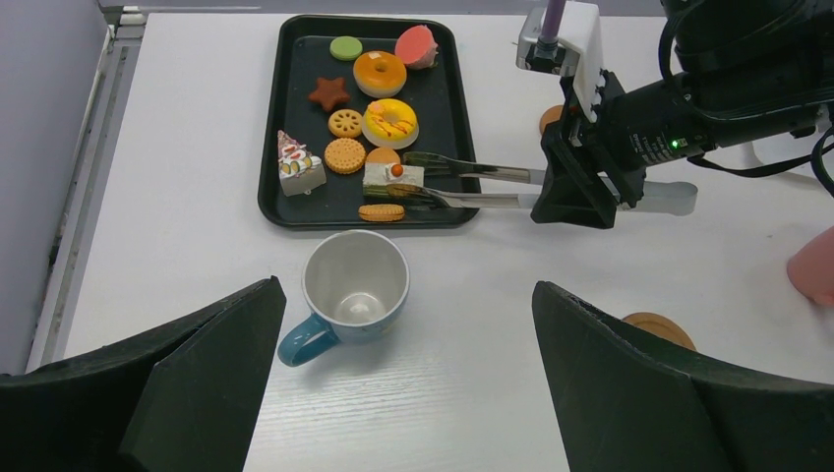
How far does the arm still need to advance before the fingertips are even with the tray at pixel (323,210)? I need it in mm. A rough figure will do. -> 238
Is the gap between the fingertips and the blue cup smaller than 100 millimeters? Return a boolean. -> false
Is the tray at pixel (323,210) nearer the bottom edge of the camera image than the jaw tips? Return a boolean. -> false
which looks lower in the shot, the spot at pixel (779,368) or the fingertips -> the spot at pixel (779,368)
